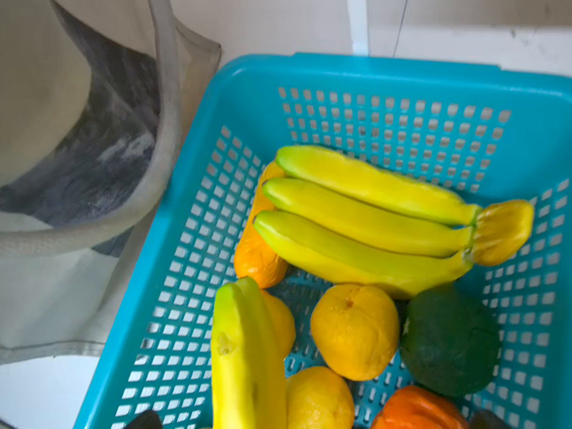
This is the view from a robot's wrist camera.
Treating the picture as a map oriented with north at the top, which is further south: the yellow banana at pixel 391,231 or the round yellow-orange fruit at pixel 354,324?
The round yellow-orange fruit
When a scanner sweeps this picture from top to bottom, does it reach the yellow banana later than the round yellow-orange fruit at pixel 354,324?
No
